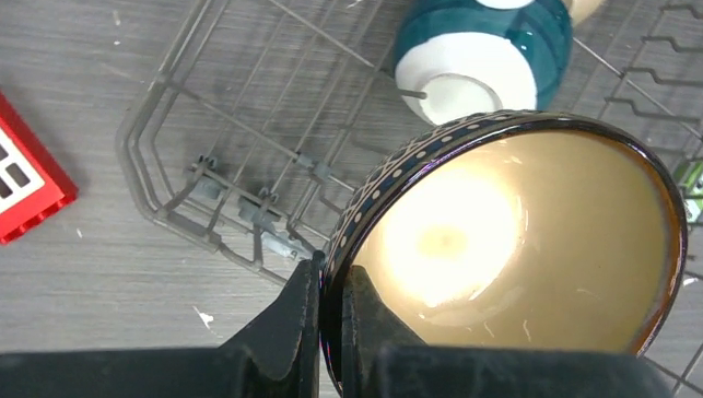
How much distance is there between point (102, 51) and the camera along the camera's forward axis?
350 mm

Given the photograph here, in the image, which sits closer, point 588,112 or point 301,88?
point 301,88

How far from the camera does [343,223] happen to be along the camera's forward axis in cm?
12.5

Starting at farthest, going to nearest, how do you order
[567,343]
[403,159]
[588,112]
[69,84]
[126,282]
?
[588,112], [126,282], [69,84], [567,343], [403,159]

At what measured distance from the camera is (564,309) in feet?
0.56

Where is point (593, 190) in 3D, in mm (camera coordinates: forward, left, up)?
(152, -76, 2)

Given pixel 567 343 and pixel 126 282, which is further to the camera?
pixel 126 282

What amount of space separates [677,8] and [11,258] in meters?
0.61

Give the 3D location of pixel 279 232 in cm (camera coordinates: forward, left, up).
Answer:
(39.9, 6.1, -2.9)

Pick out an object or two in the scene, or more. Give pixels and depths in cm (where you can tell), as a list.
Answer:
- teal-and-white bowl [480, 41]: 27.2 cm
- grey wire dish rack [200, 161]

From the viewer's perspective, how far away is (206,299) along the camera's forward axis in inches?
15.49

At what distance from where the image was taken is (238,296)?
399 mm

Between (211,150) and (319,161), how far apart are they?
0.09m

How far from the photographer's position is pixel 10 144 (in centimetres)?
31.6

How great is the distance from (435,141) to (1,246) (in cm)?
37.7

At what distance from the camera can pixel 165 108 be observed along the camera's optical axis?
1.194 ft

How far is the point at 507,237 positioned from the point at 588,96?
32.6 cm

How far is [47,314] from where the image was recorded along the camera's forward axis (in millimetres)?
367
